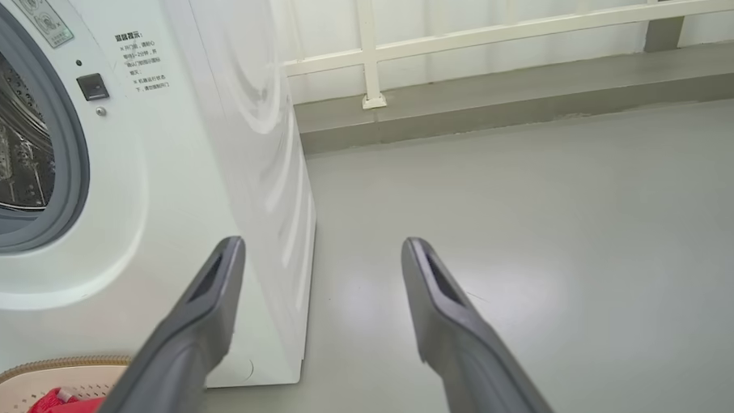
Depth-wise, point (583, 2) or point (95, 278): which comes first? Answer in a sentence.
The nearer to the camera, of point (583, 2) and point (95, 278), is point (95, 278).
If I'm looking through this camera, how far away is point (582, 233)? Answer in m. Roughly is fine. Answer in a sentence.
The range from the camera to point (582, 233) is 0.88 m.
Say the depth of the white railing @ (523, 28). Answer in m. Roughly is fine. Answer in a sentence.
Seen from the camera, the white railing @ (523, 28) lies at a depth of 1.34 m.
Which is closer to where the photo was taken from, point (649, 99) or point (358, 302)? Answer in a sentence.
Between point (649, 99) and point (358, 302), the one that comes first in depth is point (358, 302).
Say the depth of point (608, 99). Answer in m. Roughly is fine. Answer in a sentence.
From where the picture was taken, point (608, 99) is about 1.32 m away.
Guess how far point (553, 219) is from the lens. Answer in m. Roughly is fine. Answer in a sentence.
The distance between the lens and point (553, 219) is 0.93 m.
